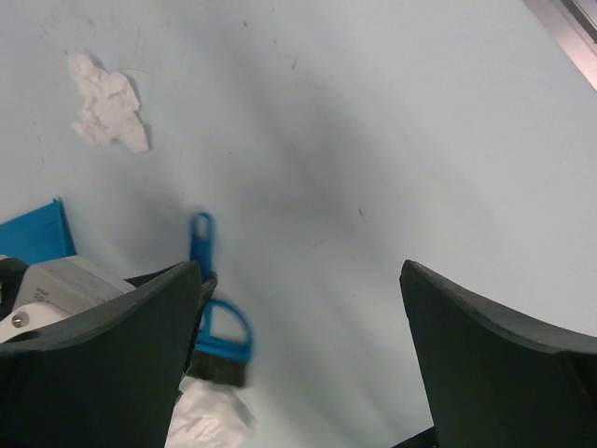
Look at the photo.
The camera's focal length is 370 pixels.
Prompt: I'm trying to figure out if the spot at pixel 511,362 or the spot at pixel 349,324 is closer to the camera. Which? Reply in plain English.
Response: From the camera's viewpoint, the closer of the spot at pixel 511,362 and the spot at pixel 349,324 is the spot at pixel 511,362.

Prompt: From where the camera is, is the spot at pixel 526,108 the more distant one compared to the spot at pixel 31,49?
Response: No

Prompt: The spot at pixel 468,304 and the spot at pixel 93,108: distance? Reply in plain English.
Response: The direct distance between the spot at pixel 468,304 and the spot at pixel 93,108 works out to 32.5 centimeters.

Prompt: The spot at pixel 439,137 or the spot at pixel 468,304: which one is nearer the camera? Reply in plain English.
Response: Looking at the spot at pixel 439,137 and the spot at pixel 468,304, the camera sits closer to the spot at pixel 468,304.

Prompt: If I drew a straight line from the spot at pixel 526,108 to the spot at pixel 349,324, how long would it be? Reply in plain English.
Response: distance from the spot at pixel 526,108 to the spot at pixel 349,324 is roughly 20.1 centimeters

Prompt: What's the range from the camera to the spot at pixel 93,108? Reply in plain English.
Response: In camera coordinates, the spot at pixel 93,108 has a depth of 30.3 centimeters.

